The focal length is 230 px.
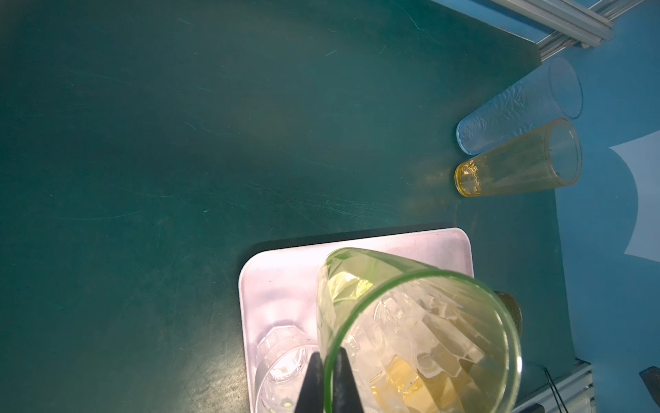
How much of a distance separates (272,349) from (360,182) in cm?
23.7

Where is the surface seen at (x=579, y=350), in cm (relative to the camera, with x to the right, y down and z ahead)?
(60.3, 28.6, 54.4)

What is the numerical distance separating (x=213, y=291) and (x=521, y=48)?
0.754 meters

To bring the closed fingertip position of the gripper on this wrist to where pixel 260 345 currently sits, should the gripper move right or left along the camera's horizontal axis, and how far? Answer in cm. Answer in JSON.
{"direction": "left", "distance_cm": 7.7}

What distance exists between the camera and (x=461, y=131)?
0.407m

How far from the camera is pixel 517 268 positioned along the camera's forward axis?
18.50 inches

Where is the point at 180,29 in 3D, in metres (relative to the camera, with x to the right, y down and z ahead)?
(-0.164, -0.203, 0.262)

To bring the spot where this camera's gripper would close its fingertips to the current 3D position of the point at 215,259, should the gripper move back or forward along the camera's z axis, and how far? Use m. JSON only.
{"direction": "forward", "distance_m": 0.167}

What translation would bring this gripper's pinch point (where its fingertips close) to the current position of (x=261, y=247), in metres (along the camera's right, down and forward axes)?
(-0.079, -0.019, 0.186)

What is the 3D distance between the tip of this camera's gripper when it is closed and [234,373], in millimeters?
227

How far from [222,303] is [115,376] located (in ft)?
0.362

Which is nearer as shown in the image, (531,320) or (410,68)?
(410,68)

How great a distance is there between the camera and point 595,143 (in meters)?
0.506

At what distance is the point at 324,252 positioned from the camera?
1.013ft

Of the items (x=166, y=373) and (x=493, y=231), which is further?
(x=493, y=231)

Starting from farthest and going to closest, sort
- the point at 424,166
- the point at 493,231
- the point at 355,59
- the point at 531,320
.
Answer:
the point at 531,320, the point at 493,231, the point at 424,166, the point at 355,59

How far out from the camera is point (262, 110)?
0.291 m

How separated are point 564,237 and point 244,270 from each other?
713mm

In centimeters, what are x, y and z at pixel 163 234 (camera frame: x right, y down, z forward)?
(-17.3, 1.3, 24.5)

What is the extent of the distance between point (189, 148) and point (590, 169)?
78.4cm

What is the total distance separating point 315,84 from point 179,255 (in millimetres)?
266

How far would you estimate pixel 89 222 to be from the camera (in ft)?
0.731

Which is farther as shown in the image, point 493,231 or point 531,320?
point 531,320

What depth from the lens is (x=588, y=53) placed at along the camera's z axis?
503 millimetres

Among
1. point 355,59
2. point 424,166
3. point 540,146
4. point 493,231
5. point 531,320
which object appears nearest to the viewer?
point 540,146

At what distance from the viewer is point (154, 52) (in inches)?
9.87

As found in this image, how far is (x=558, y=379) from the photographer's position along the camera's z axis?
50.2 centimetres
